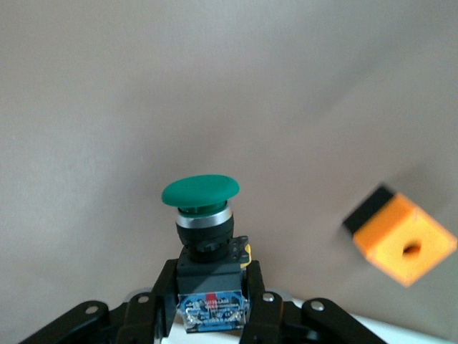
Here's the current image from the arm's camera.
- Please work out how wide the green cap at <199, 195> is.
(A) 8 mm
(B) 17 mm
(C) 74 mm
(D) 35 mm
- D
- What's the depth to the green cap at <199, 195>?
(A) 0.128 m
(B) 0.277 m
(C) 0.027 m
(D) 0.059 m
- A
